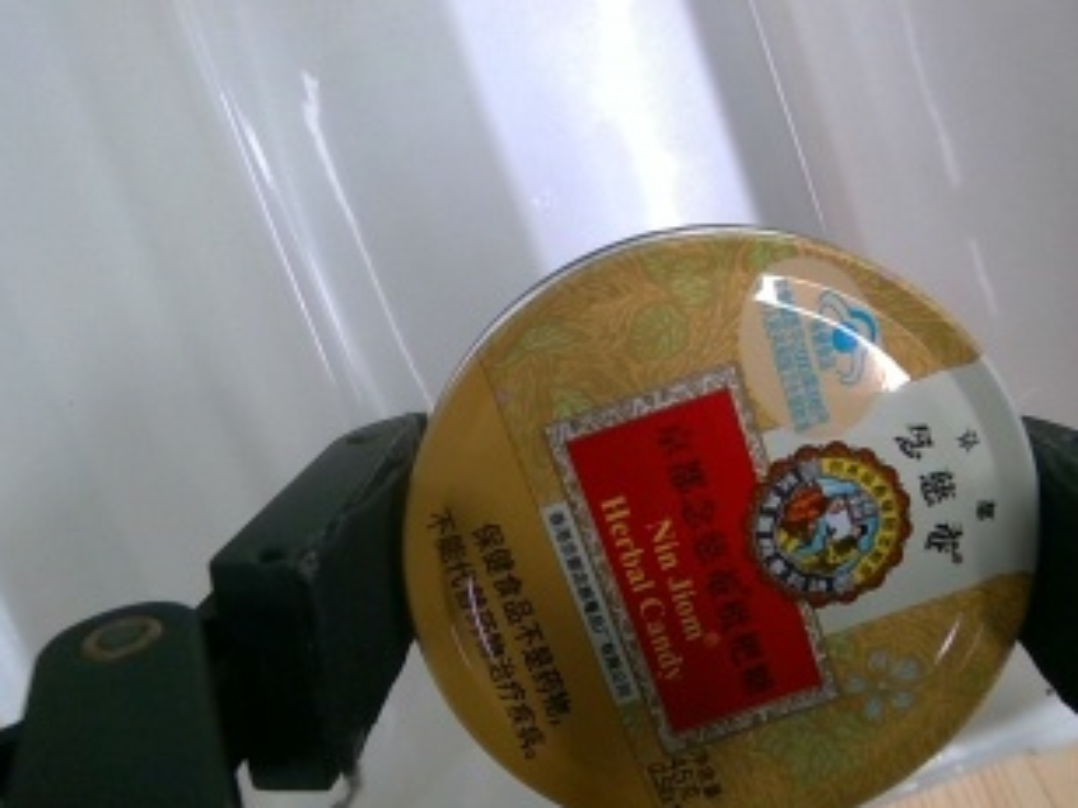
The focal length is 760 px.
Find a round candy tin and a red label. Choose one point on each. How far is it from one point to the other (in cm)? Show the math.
Round candy tin: pixel (722, 526), depth ~ 7.8 cm
Red label: pixel (666, 470), depth ~ 7.7 cm
Difference across the image ~ 0.8 cm
Depth difference = 7.8 - 7.7 = 0.1 cm
Distance = sqrt(difference across the image**2 + depth difference**2) = sqrt(0.8**2 + 0.1**2) = 0.8 cm
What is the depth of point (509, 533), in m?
0.078
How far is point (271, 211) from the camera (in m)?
0.207
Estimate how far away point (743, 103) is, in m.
0.214
